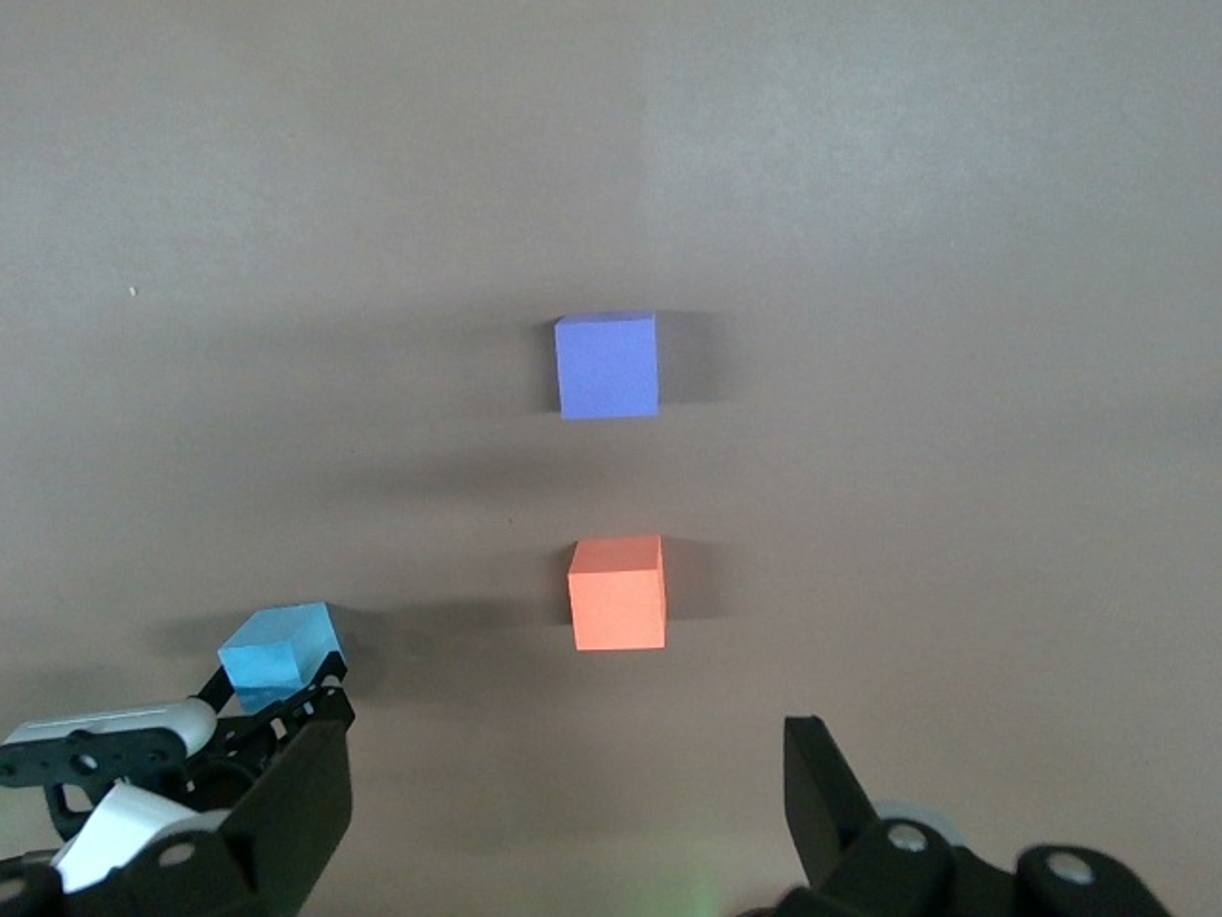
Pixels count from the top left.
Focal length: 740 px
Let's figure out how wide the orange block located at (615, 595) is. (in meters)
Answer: 0.066
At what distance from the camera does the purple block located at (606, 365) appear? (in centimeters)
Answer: 45.6
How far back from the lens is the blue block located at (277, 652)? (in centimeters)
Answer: 53.4
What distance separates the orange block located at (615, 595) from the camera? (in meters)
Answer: 0.507
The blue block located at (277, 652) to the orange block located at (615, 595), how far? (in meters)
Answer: 0.252
